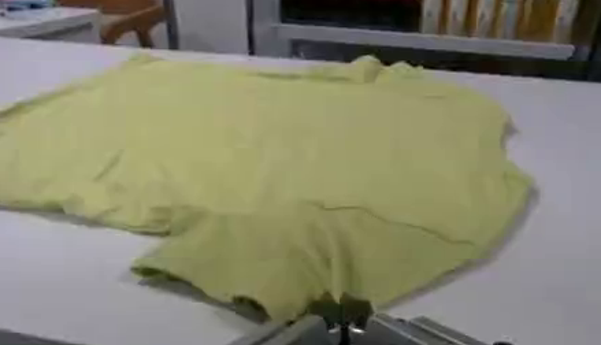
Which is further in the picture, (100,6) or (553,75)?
(100,6)

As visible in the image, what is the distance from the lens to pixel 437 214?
12.12 inches

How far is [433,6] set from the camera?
131.1cm

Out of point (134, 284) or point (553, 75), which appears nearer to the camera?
point (134, 284)

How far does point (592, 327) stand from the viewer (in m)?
0.21

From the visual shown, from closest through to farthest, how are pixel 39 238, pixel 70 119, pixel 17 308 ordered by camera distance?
1. pixel 17 308
2. pixel 39 238
3. pixel 70 119

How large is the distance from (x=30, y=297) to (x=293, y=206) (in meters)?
0.16

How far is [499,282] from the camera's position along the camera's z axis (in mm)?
245

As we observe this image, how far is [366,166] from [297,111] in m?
0.15

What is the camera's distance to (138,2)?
1.87 metres

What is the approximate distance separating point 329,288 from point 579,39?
129.6cm

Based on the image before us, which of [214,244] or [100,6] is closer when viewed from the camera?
[214,244]

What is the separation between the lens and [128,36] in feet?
7.05

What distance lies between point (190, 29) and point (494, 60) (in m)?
1.35

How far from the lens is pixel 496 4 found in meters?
1.27

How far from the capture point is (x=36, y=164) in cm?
38.3

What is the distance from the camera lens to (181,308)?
23.0cm

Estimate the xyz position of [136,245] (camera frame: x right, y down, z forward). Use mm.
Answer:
(-101, 45, 282)

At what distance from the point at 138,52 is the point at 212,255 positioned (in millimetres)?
597

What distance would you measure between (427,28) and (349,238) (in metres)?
1.21

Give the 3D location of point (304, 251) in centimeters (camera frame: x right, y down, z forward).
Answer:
(0.3, 4.6, 26.2)

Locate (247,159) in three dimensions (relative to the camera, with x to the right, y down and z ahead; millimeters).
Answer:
(-45, -10, 392)

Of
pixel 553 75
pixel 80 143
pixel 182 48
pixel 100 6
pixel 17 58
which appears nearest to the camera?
pixel 80 143
